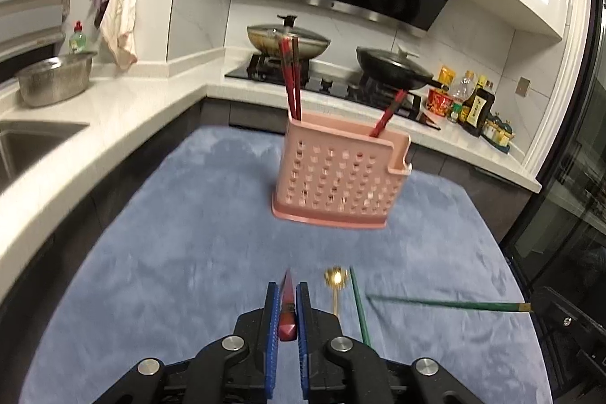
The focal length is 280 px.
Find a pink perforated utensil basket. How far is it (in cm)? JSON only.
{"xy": [340, 176], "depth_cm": 35.9}
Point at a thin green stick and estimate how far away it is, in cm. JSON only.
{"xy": [357, 298], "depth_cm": 31.7}
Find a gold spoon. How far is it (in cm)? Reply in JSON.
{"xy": [335, 275], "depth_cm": 32.4}
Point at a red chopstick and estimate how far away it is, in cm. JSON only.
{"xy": [402, 93], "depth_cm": 35.1}
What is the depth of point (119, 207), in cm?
45.3
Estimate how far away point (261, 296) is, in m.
0.300
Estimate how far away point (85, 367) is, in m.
0.187
